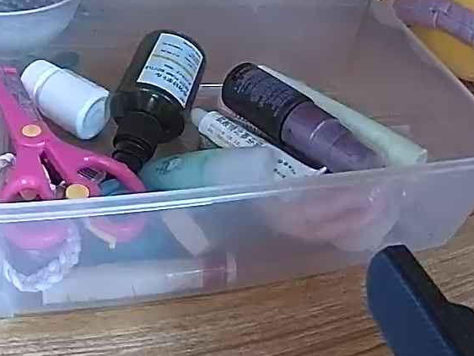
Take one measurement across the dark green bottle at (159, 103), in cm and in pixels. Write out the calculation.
Physical span ≈ 3.8 cm
Edges: (121, 82), (186, 118)
Span in the image = √((186 − 121)² + (118 − 82)²) = 74 px
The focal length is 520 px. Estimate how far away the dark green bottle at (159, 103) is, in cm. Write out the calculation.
Depth = focal length × physical span ÷ span in the image = 520 × 3.8 ÷ 74 = 26.7 cm
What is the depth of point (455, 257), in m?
0.253
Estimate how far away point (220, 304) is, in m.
0.218
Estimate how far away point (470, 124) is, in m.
0.245
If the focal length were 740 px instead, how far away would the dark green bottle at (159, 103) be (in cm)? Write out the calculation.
Depth = focal length × physical span ÷ span in the image = 740 × 3.8 ÷ 74 = 38.0 cm
